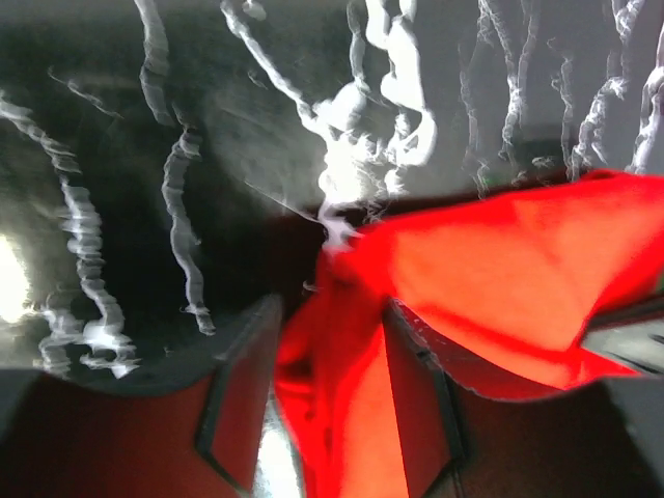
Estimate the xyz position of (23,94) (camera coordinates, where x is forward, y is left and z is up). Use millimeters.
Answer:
(101, 78, 40)

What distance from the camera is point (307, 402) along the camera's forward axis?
0.154 m

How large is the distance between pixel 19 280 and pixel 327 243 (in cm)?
9.7

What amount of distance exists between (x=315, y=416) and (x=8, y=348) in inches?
4.00

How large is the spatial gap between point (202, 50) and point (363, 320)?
104 millimetres

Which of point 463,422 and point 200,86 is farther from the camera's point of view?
point 200,86

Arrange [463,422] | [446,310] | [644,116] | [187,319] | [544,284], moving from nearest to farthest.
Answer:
[463,422]
[187,319]
[446,310]
[544,284]
[644,116]

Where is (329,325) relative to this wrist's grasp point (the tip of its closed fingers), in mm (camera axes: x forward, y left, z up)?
(2, 0, -8)

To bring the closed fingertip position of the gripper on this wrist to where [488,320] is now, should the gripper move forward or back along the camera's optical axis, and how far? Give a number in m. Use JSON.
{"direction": "forward", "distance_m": 0.047}

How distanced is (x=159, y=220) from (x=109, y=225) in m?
0.014

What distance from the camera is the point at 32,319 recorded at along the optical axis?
0.115m

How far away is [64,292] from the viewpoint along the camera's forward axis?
4.62 inches

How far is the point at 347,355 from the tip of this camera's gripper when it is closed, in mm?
20

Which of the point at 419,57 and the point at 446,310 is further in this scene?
the point at 446,310

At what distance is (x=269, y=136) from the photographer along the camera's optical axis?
0.441 ft

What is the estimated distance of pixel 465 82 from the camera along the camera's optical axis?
0.168 metres

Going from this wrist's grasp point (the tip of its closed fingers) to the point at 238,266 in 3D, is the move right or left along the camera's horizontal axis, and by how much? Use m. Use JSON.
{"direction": "left", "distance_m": 0.031}

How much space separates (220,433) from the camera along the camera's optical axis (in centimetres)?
8.1

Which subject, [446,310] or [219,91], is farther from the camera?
[446,310]

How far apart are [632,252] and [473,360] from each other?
0.201 meters

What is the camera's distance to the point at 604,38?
204mm

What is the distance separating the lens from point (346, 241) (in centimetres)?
16.0

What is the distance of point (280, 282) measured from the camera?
15.2cm

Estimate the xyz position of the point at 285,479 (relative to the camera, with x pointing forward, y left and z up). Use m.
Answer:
(0.180, 0.021, -0.102)

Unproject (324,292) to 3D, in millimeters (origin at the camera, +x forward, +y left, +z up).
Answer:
(154, 4, -15)

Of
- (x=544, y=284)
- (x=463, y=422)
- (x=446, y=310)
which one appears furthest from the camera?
(x=544, y=284)

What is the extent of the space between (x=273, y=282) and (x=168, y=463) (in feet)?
0.299
